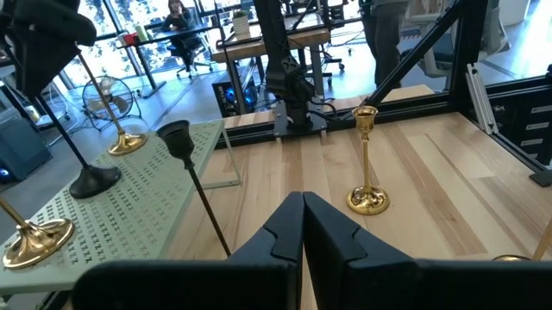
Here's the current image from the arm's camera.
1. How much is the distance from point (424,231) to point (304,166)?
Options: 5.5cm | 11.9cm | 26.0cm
26.0cm
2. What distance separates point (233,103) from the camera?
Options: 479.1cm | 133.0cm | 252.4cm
252.4cm
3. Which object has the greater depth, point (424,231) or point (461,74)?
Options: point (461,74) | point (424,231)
point (461,74)
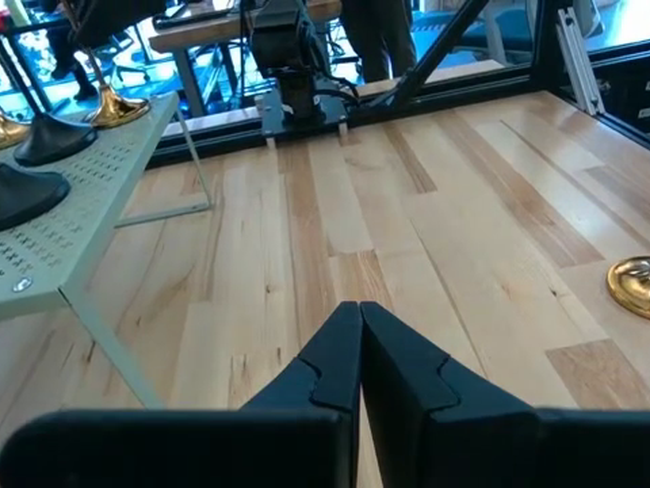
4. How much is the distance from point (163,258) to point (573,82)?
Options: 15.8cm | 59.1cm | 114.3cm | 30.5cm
59.1cm
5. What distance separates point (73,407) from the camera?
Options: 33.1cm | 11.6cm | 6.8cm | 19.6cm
33.1cm
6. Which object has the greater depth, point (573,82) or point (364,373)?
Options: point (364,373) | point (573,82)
point (573,82)
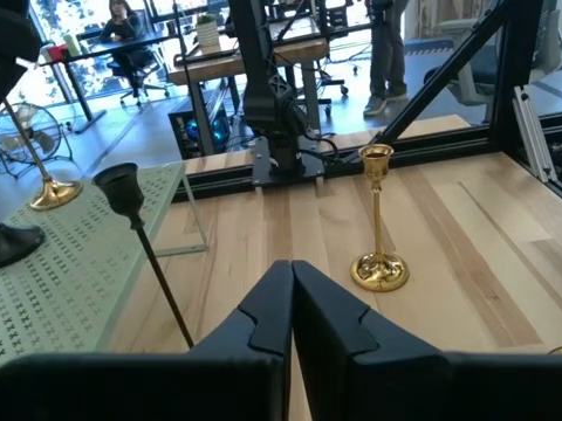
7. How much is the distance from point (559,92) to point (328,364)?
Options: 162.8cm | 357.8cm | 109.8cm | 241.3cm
357.8cm
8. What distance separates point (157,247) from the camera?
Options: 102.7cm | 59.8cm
59.8cm
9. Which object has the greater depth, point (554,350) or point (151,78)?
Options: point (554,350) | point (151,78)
point (151,78)
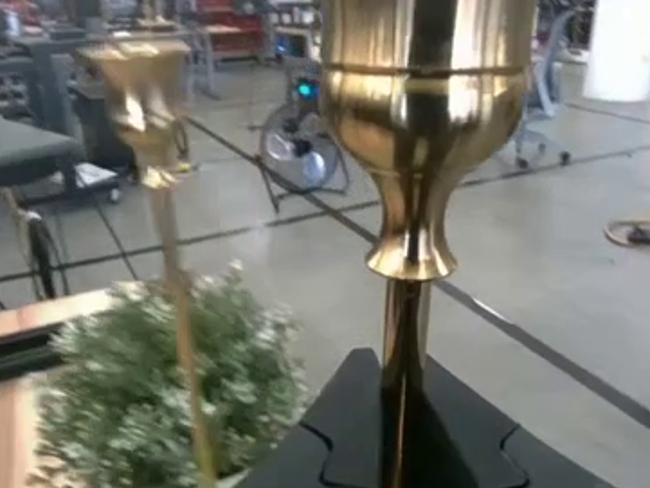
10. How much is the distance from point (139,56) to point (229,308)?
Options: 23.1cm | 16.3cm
23.1cm
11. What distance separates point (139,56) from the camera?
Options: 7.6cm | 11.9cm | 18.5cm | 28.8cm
18.5cm
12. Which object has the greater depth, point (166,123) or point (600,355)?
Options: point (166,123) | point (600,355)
point (600,355)
